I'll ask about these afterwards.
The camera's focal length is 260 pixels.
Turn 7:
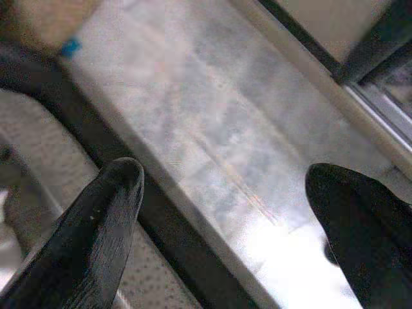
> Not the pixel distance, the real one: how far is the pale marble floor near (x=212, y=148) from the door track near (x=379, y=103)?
380 mm
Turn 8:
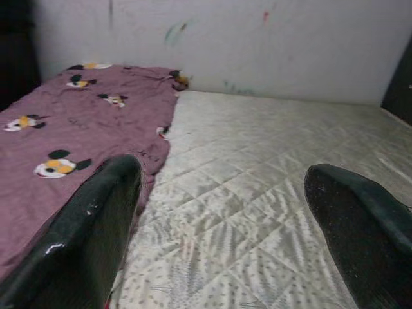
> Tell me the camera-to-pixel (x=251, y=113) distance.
1156 mm
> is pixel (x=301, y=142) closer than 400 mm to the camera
No
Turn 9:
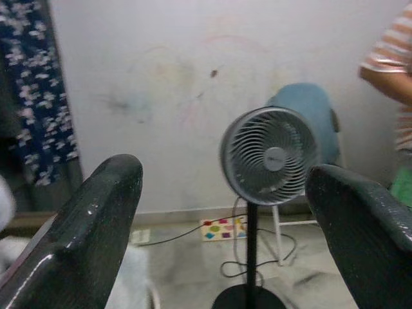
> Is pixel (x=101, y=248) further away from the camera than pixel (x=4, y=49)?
No
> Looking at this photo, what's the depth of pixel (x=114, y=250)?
75 mm
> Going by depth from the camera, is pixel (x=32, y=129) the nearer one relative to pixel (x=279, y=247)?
Yes
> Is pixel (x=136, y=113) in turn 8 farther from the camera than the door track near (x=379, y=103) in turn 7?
Yes
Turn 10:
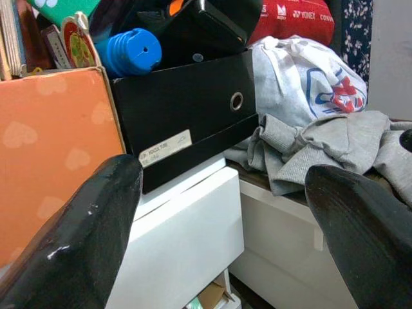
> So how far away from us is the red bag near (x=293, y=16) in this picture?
497 mm
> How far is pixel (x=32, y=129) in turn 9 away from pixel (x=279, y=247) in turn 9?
1080 mm
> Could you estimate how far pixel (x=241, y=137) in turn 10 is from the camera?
355 mm
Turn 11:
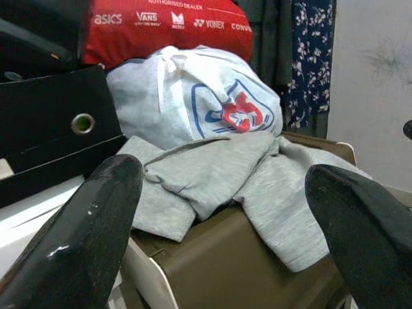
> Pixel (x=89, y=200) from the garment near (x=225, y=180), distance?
234 mm
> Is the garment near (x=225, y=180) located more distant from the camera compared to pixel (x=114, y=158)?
Yes
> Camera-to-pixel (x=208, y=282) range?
253 mm
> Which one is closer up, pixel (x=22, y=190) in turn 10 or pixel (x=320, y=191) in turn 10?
Pixel (x=320, y=191) in turn 10
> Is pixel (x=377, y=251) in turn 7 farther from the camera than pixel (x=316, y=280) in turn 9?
No
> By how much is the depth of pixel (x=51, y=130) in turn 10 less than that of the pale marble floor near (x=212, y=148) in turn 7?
491 mm
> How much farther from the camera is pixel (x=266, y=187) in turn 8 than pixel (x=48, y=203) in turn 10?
503 mm
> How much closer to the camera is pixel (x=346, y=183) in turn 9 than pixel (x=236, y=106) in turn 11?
322 mm
